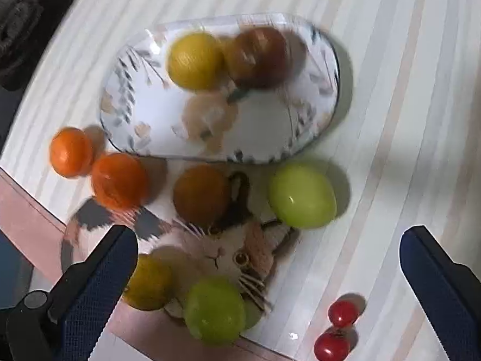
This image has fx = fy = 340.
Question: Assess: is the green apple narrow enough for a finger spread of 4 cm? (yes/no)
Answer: no

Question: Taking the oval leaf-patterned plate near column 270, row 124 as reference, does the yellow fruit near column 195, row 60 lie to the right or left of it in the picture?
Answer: left

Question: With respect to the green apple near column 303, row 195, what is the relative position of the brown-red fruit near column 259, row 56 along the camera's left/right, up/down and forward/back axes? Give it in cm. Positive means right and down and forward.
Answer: [-3.5, -11.9, 3.5]

